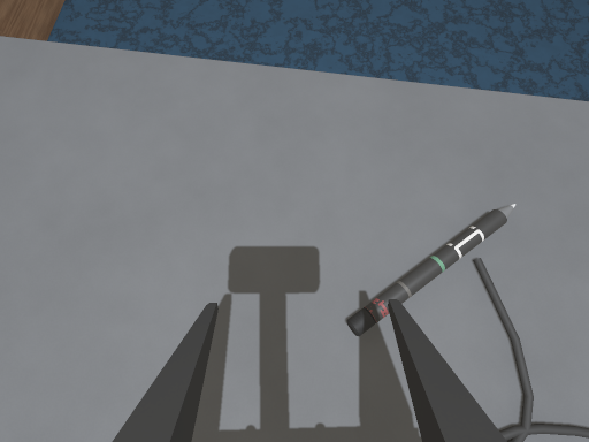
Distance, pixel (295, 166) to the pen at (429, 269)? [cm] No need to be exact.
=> approximately 10 centimeters
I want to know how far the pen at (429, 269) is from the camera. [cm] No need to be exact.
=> approximately 20 centimeters
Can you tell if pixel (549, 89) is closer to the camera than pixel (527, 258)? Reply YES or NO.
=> NO
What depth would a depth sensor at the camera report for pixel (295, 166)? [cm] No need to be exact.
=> approximately 23 centimeters
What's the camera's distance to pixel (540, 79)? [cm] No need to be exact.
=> approximately 141 centimeters
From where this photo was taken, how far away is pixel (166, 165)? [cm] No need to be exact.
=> approximately 23 centimeters
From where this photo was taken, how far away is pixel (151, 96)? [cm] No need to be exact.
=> approximately 25 centimeters
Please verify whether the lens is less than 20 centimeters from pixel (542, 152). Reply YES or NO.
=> NO
